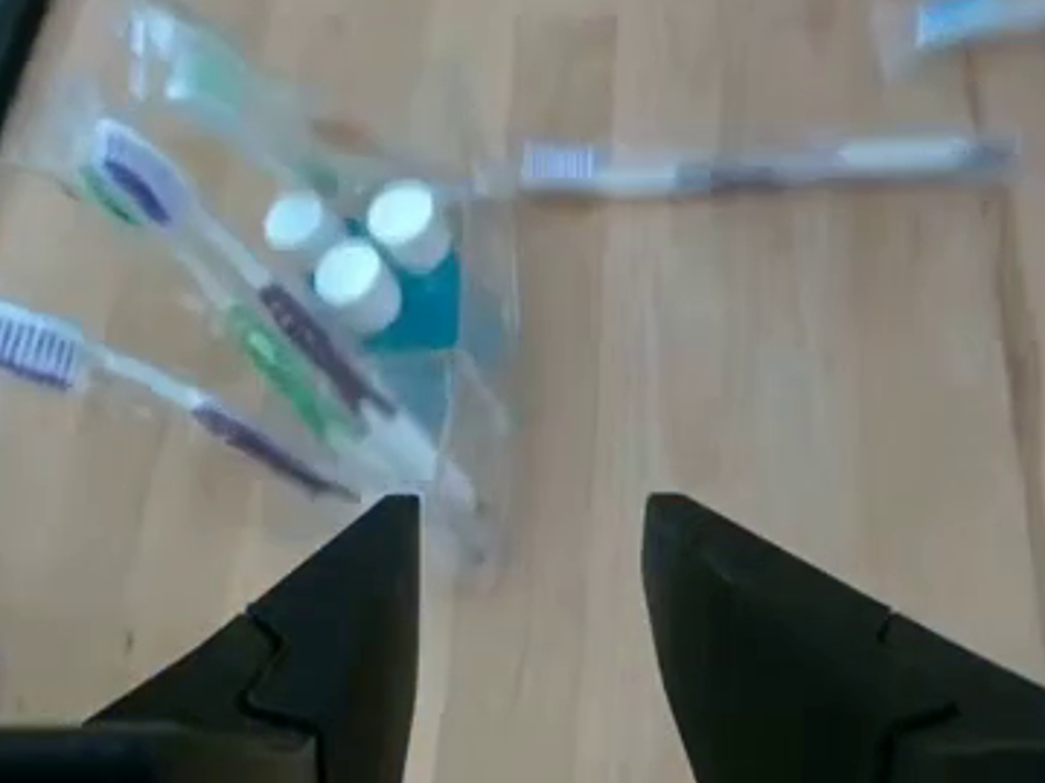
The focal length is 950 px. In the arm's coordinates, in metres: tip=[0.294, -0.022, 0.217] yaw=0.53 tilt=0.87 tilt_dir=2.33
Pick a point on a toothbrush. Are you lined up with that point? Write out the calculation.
Toothbrush: pixel (912, 158)
Going straight down, the gripper lands at: (654, 744)
Error right in the picture ≈ 0.120 m
Error up in the picture ≈ 0.204 m
Picture right, in the arm's axes = (cos(yaw), sin(yaw)) = (cos(0.53), sin(0.53)) = (0.863, 0.506)
Picture up, in the arm's axes = (-sin(yaw), cos(yaw)) = (-0.506, 0.863)
Move = error right × picture right + error up × picture up = 0.120 × (0.863, 0.506) + 0.204 × (-0.506, 0.863) = (0.000, 0.237) m
New position = tip + move = (0.294, -0.022) + (0.000, 0.237) = (0.294, 0.215) m
Distance to move = √(0.000² + 0.237²) = 0.237 m
Lined up (within 0.02 m)? 0.237 ≥ 0.02, so no
